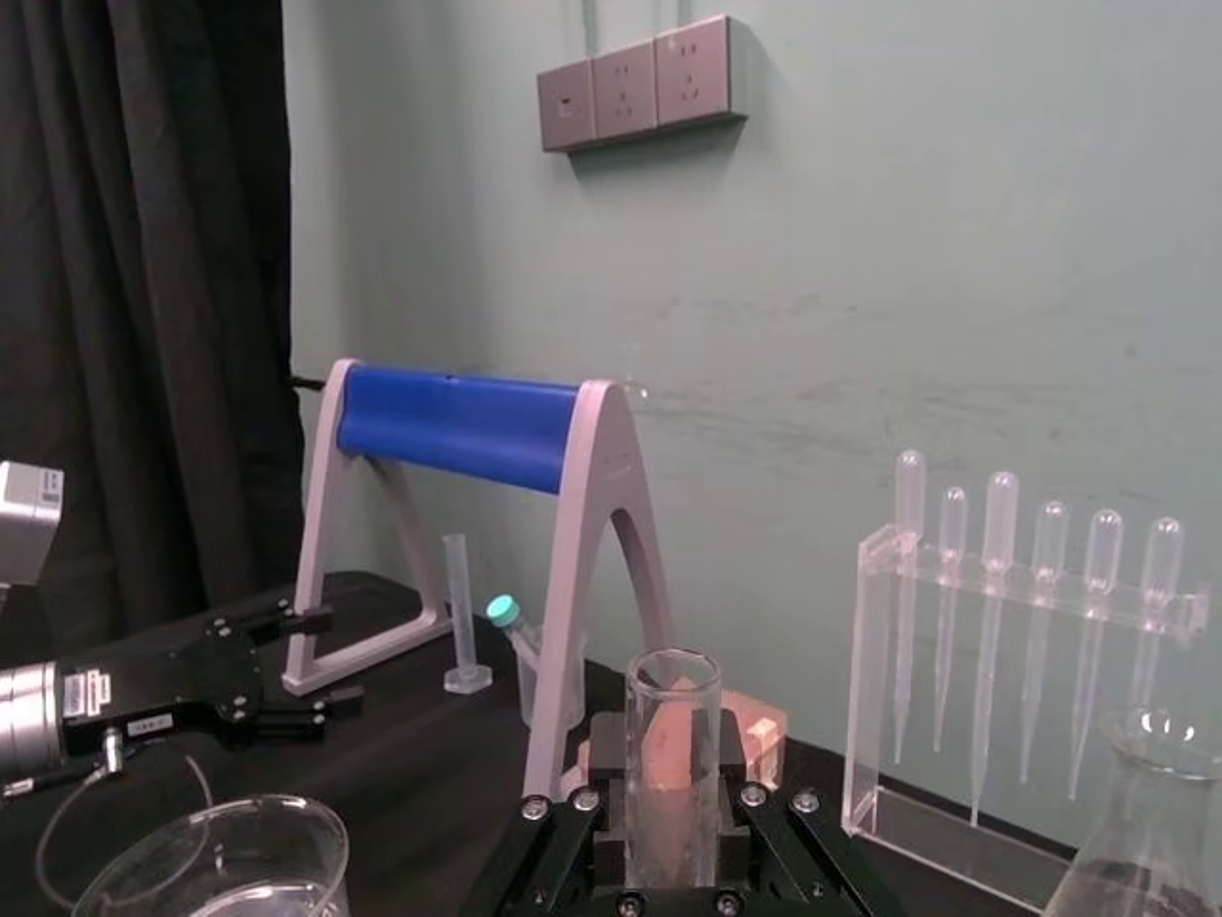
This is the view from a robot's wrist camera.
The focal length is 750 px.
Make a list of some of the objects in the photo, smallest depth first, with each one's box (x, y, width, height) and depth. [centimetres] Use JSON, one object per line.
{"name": "clear glass beaker", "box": [626, 648, 96, 240], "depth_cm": 12.2}
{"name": "clear glass beaker", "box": [1044, 709, 178, 208], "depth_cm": 30.6}
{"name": "clear glass beaker", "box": [73, 795, 276, 122], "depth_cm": 32.0}
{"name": "clear plastic pipette", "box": [1128, 518, 56, 189], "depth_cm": 34.7}
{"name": "clear plastic pipette", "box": [1069, 508, 54, 292], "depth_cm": 35.2}
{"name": "clear plastic pipette", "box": [1020, 501, 49, 284], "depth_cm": 36.8}
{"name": "clear plastic pipette", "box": [970, 472, 50, 353], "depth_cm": 38.2}
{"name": "clear plastic pipette", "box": [934, 487, 34, 264], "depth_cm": 39.7}
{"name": "clear plastic pipette", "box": [894, 451, 32, 313], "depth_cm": 39.9}
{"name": "blue and white stand", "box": [283, 359, 391, 438], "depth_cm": 45.2}
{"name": "tube with teal cap", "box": [487, 594, 53, 77], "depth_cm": 53.6}
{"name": "plastic graduated cylinder", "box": [487, 594, 101, 136], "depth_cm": 53.7}
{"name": "clear small beaker", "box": [517, 634, 71, 96], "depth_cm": 57.4}
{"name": "clear plastic pipette", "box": [443, 533, 50, 162], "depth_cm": 64.2}
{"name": "wall power socket", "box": [653, 15, 94, 111], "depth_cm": 72.8}
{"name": "wall power socket", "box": [594, 42, 63, 99], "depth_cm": 79.0}
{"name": "black curtain", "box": [0, 0, 304, 650], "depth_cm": 85.9}

